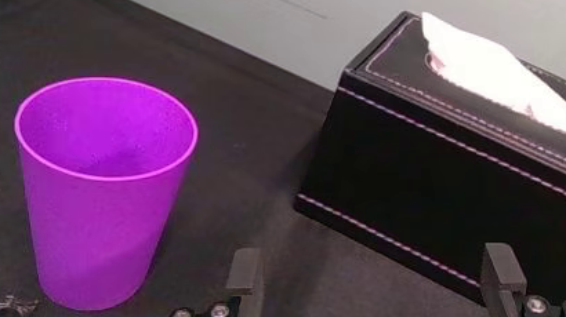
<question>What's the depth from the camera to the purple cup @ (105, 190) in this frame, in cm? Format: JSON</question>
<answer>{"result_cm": 18.0}</answer>
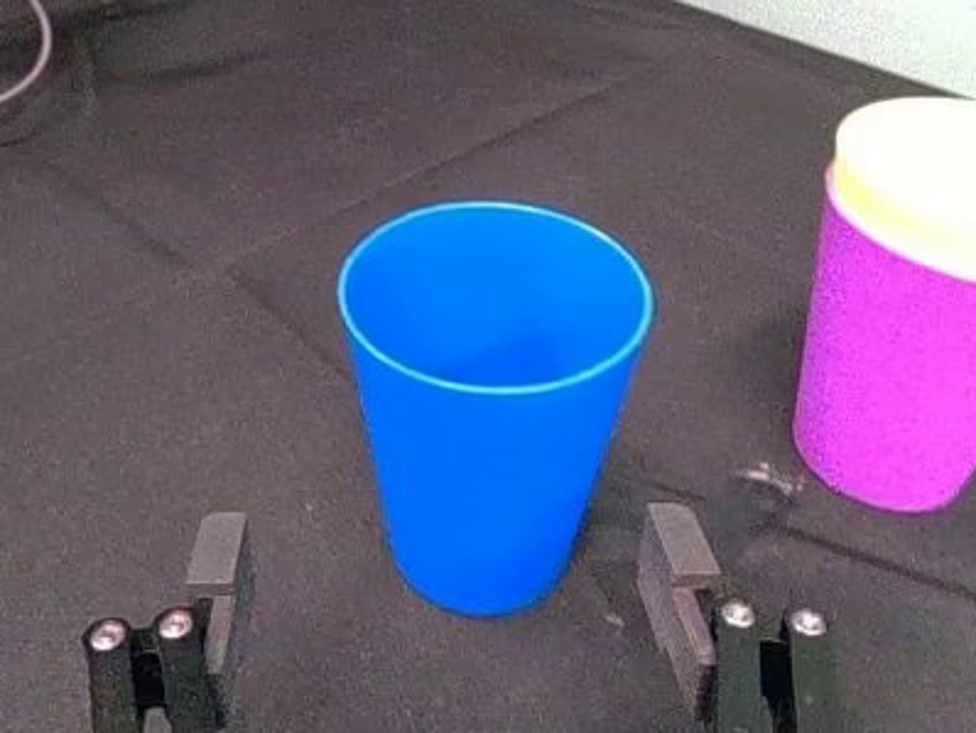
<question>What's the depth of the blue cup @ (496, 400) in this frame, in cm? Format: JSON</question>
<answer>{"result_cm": 17.4}</answer>
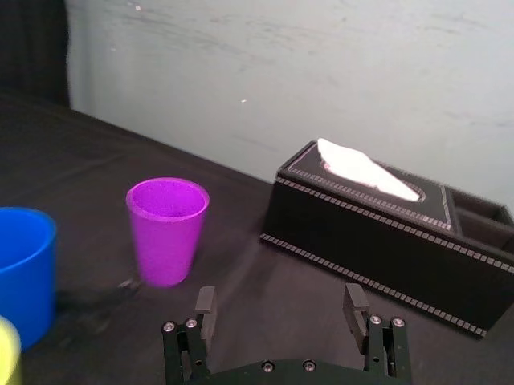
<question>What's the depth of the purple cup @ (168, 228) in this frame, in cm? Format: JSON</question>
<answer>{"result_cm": 23.8}</answer>
